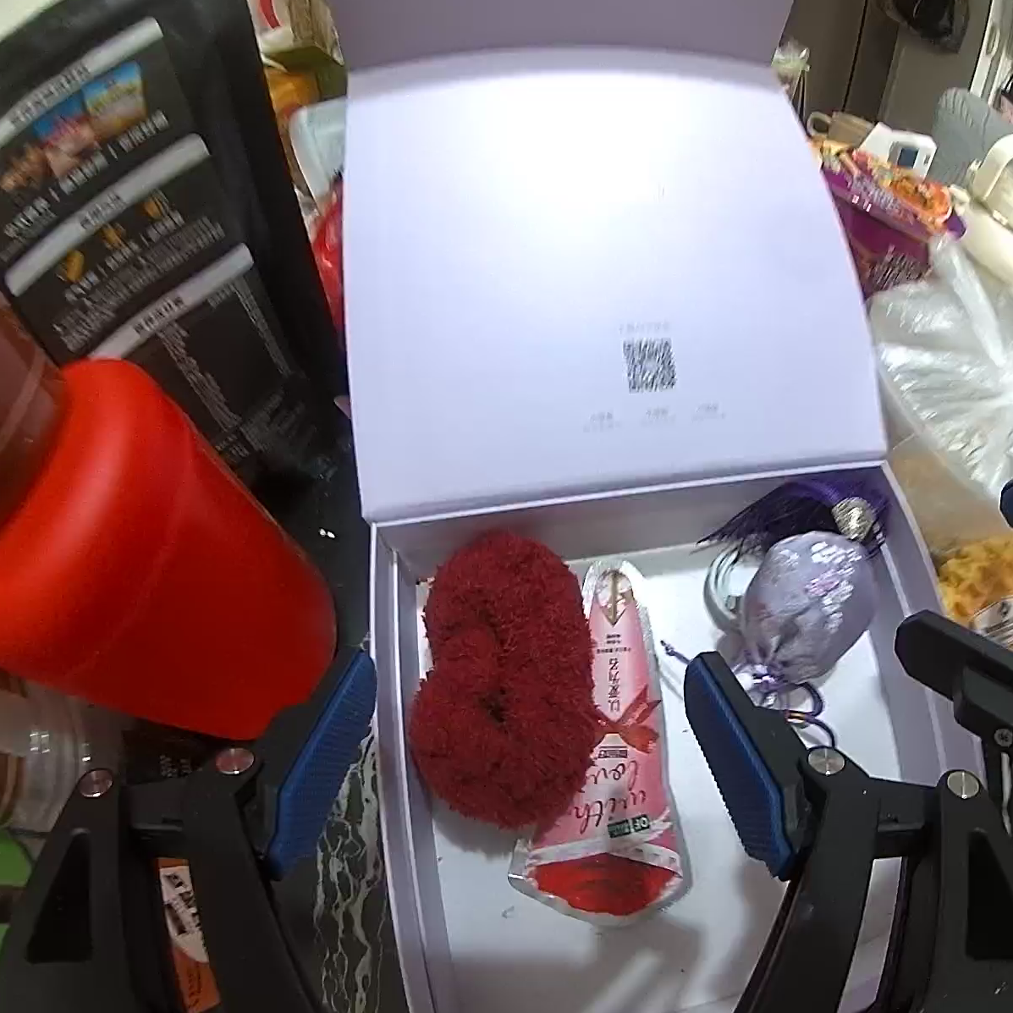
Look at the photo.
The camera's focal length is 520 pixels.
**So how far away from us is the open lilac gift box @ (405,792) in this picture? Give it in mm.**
158

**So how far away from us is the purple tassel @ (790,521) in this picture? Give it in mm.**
200

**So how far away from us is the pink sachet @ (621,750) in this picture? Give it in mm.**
185

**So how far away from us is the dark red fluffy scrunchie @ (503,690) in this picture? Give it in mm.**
161

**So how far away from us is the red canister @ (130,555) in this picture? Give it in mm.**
99

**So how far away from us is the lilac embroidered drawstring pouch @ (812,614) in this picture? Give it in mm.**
161

